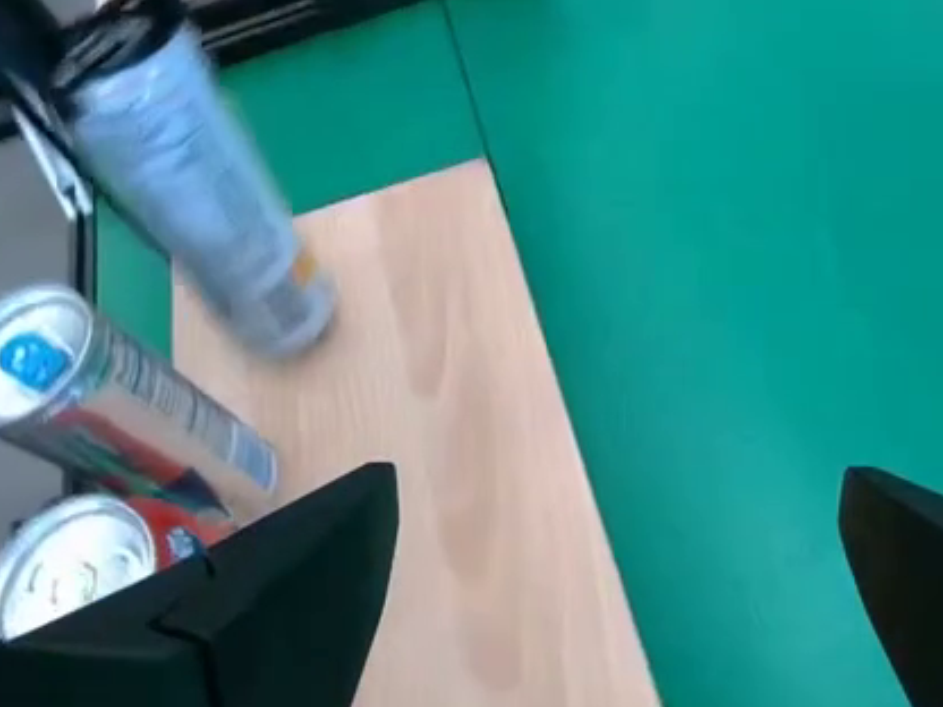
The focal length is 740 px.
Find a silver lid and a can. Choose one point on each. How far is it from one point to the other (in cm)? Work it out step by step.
Silver lid: pixel (14, 356), depth ≈ 24.3 cm
Can: pixel (55, 381), depth ≈ 24.0 cm
Difference across the image ≈ 1.8 cm
Depth difference = 24.3 − 24.0 = 0.3 cm
Distance = √(difference across the image² + depth difference²) = √(1.8² + 0.3²) = 1.8 cm
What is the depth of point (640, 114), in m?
0.505
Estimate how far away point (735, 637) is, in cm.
34.1
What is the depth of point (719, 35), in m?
0.529
